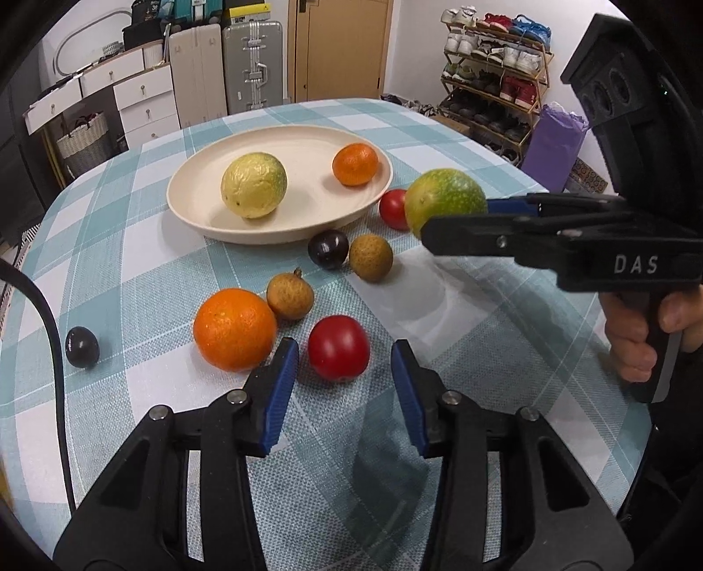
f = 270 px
Turning the photo upside down by flipping it top to bottom, on which side would the big orange at (235, 329) appear, right or left?

Left

Would the dark plum need a longer hook than the red tomato at (338, 347) to pull it in to the camera?

Yes

